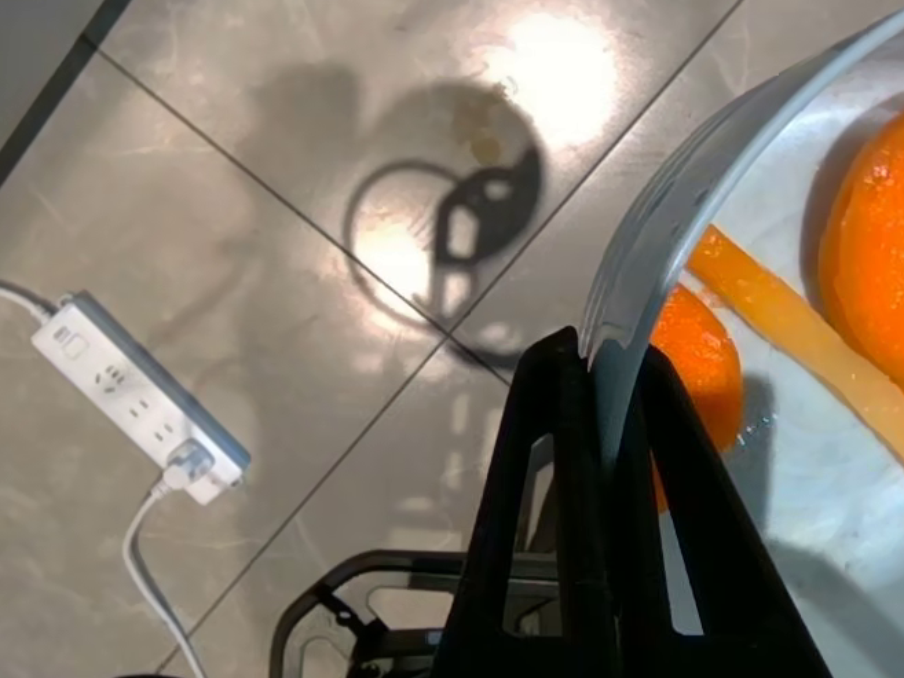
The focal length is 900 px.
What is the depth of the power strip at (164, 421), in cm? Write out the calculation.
Actual size ~ 21.0 cm
Edge pixels: (55, 314), (229, 486)
Size in pixels = sqrt((229 - 55)**2 + (486 - 314)**2) = 245 px
Distance from the camera = focal length * actual size / size in pixels = 900 * 21.0 / 245 = 77.1 cm
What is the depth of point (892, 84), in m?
0.126
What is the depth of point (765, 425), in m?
0.150
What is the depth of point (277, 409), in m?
0.835
